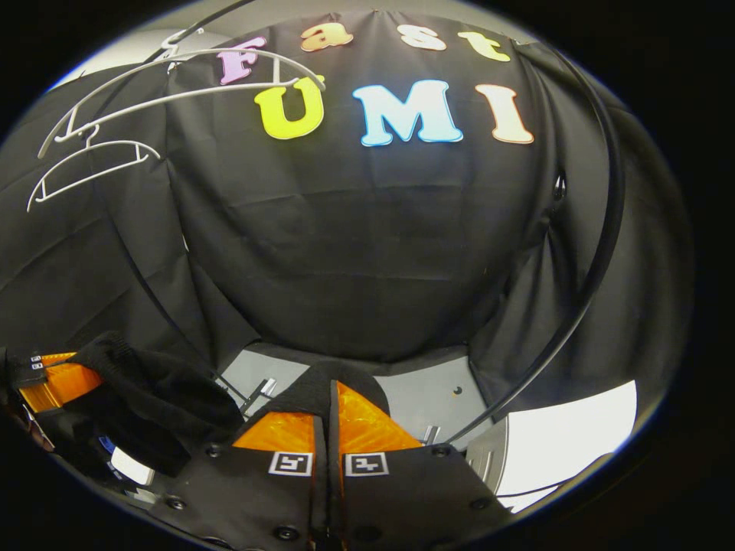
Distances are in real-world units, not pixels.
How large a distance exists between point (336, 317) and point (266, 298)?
31.2cm

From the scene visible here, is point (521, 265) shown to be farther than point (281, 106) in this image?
Yes

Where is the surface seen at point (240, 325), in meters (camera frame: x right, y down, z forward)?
(-0.630, 0.288, 1.093)

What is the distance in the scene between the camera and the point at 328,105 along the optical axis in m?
0.66

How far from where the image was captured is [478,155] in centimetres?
66.6

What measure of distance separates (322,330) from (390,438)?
97.9 cm

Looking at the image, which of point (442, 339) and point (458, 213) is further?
point (442, 339)

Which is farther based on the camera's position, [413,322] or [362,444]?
[413,322]

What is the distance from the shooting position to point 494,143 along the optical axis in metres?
0.63

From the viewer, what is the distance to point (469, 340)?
112.3cm

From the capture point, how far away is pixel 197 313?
92.7cm

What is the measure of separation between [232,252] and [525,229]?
117.2cm

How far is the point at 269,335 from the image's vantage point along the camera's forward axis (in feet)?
3.69

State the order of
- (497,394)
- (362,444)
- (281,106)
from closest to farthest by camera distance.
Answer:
(362,444)
(281,106)
(497,394)

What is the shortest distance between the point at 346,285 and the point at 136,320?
862 millimetres

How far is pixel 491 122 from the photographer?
60.0 cm

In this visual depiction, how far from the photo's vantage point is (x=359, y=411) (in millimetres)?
104

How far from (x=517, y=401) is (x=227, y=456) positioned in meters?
1.17

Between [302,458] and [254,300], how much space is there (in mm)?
1036

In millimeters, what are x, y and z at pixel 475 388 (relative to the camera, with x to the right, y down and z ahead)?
(521, 576, 949)

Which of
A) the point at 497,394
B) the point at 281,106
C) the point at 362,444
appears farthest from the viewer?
the point at 497,394

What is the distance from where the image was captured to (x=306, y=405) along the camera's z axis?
0.10m

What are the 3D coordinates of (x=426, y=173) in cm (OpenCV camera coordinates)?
(20.3, -37.2, 72.0)
